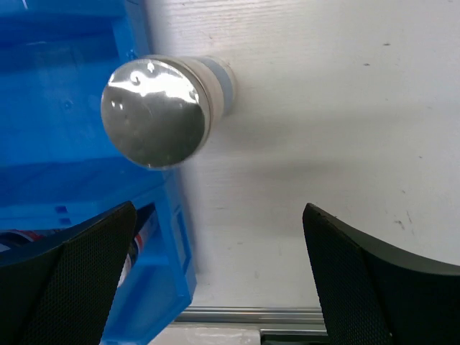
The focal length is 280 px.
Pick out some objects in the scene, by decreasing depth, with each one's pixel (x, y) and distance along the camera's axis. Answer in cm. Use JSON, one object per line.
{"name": "blue plastic bin", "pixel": [60, 167], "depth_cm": 31.3}
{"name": "silver-lidded white canister", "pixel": [158, 111], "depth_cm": 14.1}

